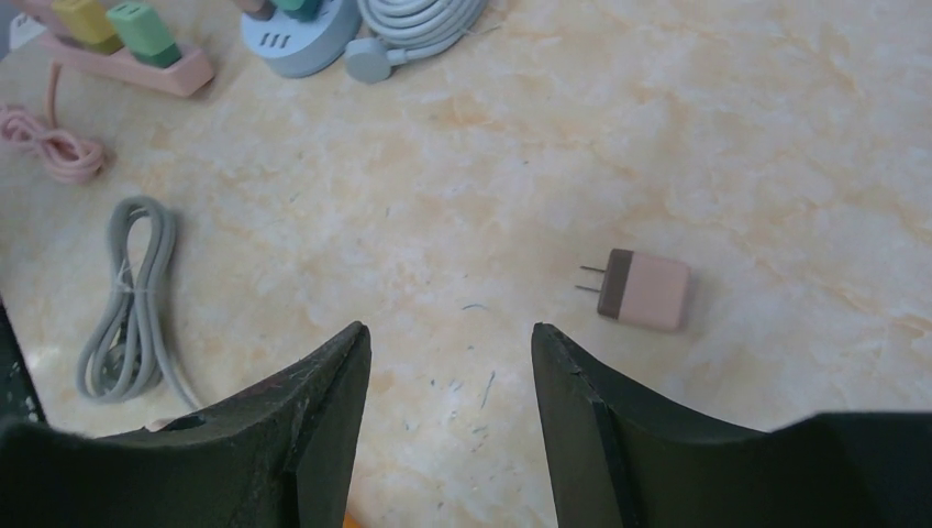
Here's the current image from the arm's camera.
1. Panning which way, left or right, would be a mistake if you want the pink power strip centred in the shot?
A: right B: left
A
2. The pink power strip would fall on which page of a book spread, left or right, if the image is printed mirrored?
A: right B: left
A
